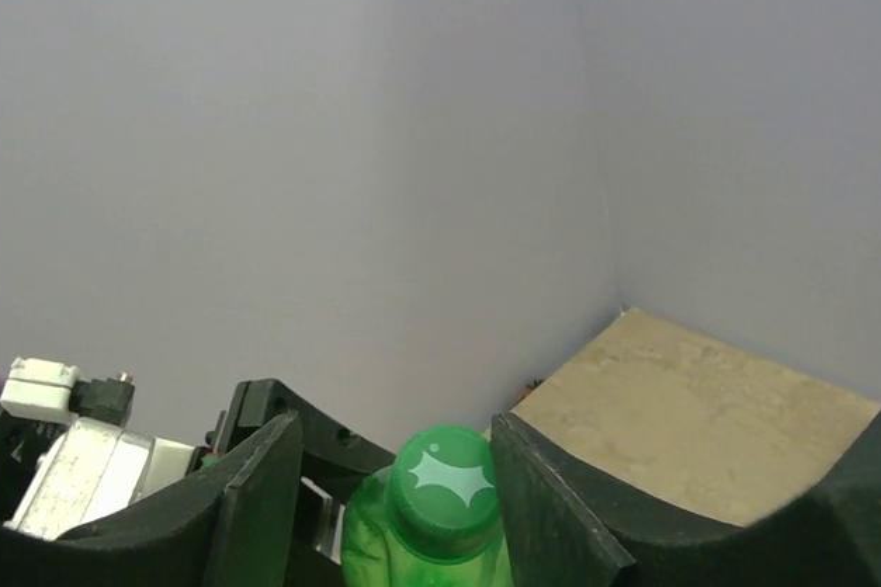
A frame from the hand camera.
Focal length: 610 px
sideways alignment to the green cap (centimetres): right: 1.1
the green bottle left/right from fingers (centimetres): right: 0.7
